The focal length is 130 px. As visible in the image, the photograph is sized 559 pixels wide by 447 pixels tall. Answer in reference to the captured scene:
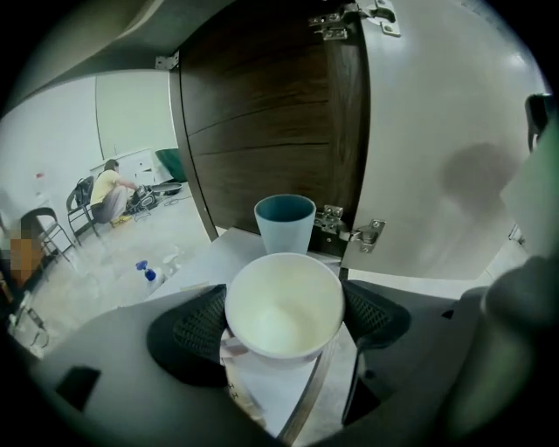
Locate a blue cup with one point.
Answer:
[284, 223]

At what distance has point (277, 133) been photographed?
0.193 m

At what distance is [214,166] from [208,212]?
17.9cm

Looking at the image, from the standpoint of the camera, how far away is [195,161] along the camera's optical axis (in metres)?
0.318

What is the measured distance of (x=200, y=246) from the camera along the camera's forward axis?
664mm

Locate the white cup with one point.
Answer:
(284,306)

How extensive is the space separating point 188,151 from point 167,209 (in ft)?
3.891

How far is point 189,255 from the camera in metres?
0.612

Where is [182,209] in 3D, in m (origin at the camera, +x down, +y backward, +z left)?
(-0.107, -1.066, 0.932)

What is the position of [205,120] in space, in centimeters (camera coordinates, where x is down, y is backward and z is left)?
(-23.5, -23.6, 17.6)

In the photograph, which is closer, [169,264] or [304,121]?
[304,121]

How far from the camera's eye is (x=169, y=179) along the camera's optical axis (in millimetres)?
2182

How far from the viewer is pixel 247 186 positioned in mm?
280

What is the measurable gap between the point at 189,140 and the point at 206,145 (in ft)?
0.271

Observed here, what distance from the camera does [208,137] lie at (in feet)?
0.846

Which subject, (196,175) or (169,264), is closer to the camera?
(196,175)

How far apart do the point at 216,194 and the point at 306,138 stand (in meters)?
0.279

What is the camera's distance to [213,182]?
1.074 feet

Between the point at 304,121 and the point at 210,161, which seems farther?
the point at 210,161
